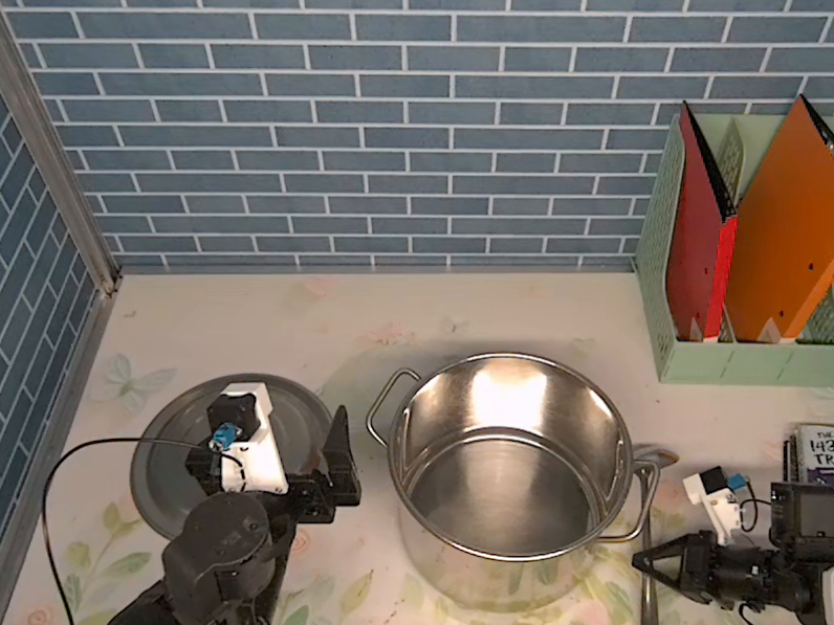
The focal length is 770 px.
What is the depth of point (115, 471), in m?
0.993
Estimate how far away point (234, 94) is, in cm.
102.2
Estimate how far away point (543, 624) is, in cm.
87.6
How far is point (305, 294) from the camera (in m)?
1.209
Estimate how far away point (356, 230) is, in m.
1.209
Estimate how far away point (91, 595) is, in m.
0.893
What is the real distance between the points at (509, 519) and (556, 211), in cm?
46.5
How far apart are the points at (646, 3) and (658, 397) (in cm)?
51.2
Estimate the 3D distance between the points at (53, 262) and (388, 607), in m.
0.698
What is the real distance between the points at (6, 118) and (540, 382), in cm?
76.9
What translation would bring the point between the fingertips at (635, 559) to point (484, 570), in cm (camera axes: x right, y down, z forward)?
-17.7, 0.0, -4.2
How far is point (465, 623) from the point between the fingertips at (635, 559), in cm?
20.9
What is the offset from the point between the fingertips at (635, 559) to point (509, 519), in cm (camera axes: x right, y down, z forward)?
-13.2, -0.7, 16.6
